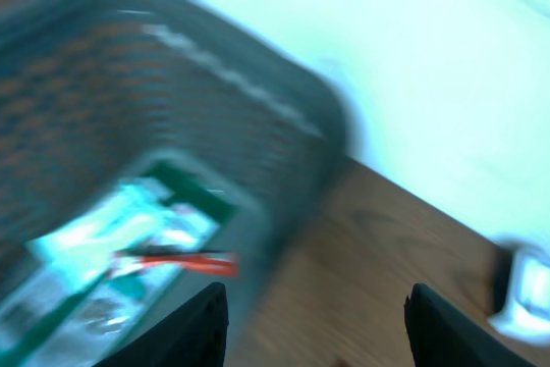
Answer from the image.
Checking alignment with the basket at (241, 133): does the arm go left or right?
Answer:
left
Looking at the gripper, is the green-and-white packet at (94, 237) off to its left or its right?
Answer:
left
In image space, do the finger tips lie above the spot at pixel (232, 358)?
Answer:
yes
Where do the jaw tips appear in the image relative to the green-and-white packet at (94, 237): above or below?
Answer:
below
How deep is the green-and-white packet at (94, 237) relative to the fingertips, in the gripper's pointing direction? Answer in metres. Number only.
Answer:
0.278
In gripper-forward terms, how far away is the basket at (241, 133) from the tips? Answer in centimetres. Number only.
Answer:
31.9
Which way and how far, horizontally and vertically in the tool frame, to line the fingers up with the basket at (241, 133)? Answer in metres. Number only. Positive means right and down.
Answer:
-0.089, 0.050
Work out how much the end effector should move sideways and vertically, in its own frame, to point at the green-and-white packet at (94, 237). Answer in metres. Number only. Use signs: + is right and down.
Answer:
-0.285, 0.175
